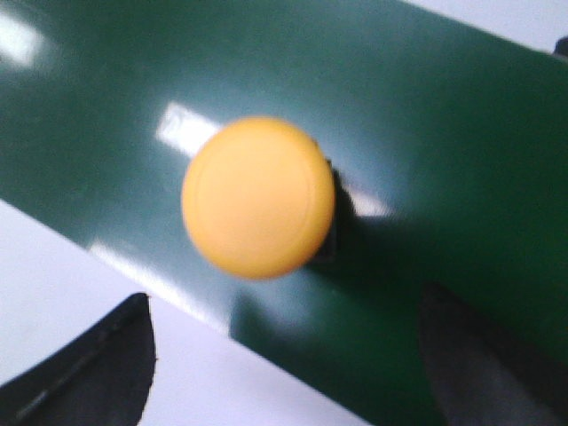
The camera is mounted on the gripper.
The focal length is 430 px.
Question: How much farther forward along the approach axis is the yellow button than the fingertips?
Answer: 0.009m

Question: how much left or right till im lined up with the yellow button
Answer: left by 0.008m

